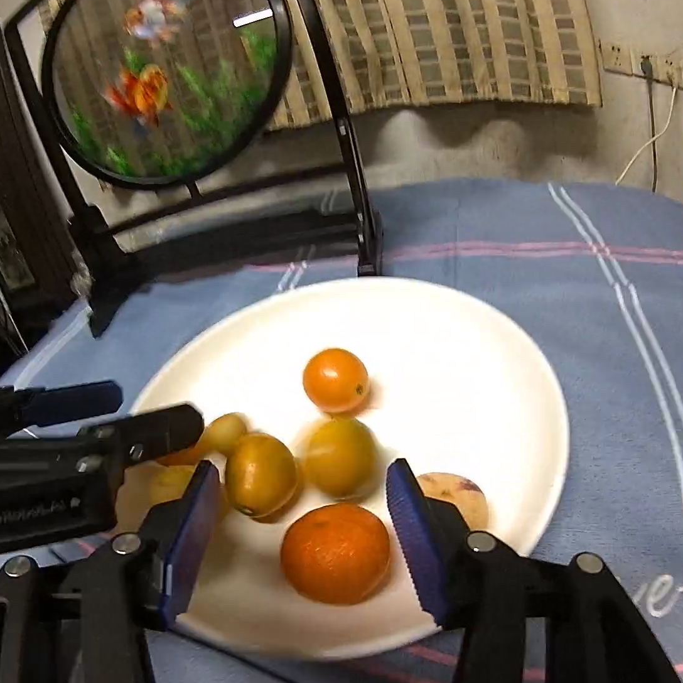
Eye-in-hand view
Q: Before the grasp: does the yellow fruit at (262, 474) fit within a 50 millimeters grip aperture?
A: Yes
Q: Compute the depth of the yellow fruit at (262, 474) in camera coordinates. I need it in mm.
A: Around 173 millimeters.
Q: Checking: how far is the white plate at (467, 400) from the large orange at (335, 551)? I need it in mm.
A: Looks like 122 millimeters.
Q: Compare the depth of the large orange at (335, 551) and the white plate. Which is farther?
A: The white plate is the farther one.
